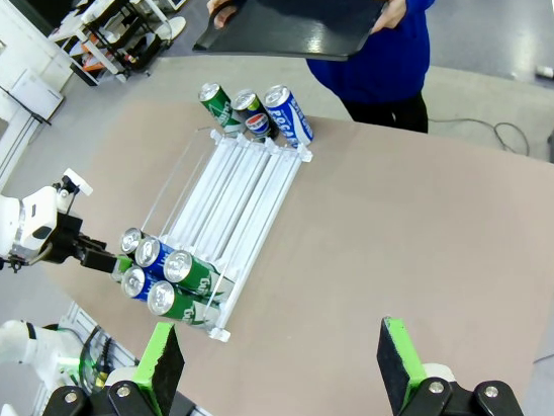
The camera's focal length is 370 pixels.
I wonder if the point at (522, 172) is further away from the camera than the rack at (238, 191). No
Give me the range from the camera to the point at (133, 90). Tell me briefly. Roughly 272.7 centimetres from the viewpoint.
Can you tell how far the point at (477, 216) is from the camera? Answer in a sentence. It's roughly 52.1 centimetres from the lens.
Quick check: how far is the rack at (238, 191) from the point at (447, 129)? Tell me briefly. About 126.1 centimetres.
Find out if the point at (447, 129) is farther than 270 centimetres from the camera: No
